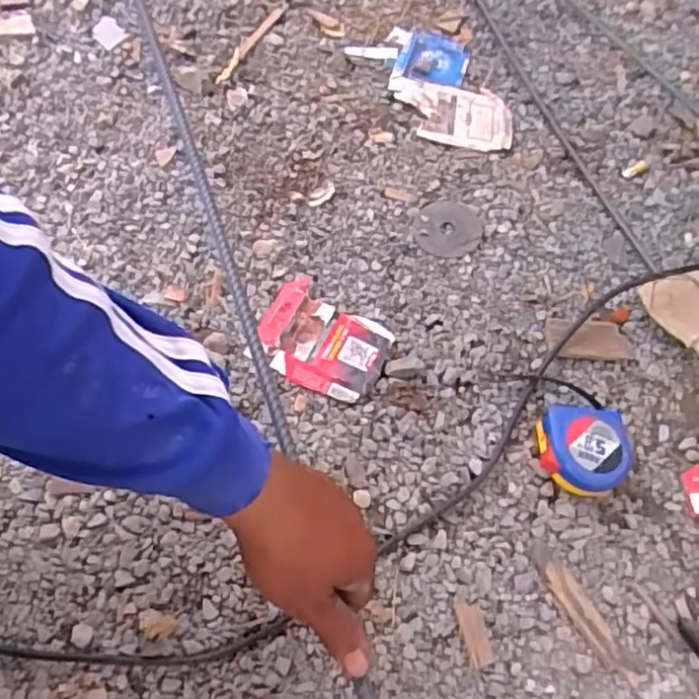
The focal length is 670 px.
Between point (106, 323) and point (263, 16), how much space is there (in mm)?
596

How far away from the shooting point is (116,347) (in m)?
0.287

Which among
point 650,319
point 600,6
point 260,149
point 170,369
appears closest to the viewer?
point 170,369

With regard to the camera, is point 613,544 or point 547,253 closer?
point 613,544

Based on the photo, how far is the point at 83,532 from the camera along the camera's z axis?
0.502m

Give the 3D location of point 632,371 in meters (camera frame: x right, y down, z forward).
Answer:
(0.252, 0.020, 0.595)

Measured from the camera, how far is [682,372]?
0.598 meters

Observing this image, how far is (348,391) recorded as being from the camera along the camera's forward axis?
564mm

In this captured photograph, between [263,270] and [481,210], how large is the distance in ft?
0.736

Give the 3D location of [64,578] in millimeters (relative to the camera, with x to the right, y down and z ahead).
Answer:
(-209, 168, 491)

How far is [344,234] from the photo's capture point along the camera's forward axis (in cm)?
64.1

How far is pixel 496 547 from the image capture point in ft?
1.695

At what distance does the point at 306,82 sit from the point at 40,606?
0.562 m

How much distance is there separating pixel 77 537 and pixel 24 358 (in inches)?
11.56

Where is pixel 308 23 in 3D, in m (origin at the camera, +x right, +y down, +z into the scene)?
(-0.047, -0.372, 0.762)

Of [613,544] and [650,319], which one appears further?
[650,319]

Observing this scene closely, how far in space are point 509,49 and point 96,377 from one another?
2.234ft

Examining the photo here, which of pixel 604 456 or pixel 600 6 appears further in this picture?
pixel 600 6

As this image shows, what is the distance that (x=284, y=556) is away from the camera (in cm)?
34.3

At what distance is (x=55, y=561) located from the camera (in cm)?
49.5

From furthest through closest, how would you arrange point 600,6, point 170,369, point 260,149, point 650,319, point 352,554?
point 600,6 > point 260,149 > point 650,319 > point 352,554 > point 170,369

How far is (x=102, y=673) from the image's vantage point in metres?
0.466

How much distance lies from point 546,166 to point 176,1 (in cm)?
45.1
